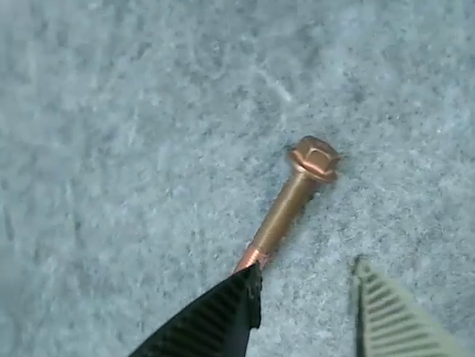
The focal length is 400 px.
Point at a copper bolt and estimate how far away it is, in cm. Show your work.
Pixel: (290, 200)
Edge pixels: (268, 262), (323, 141)
Size in pixels = √((323 - 268)² + (262 - 141)²) = 133 px
Real size ≈ 5.6 cm
Depth = focal length × real size / size in pixels = 400 × 5.6 / 133 = 16.8 cm
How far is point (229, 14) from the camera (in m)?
0.13
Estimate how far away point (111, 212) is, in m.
0.16
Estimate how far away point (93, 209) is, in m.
0.16
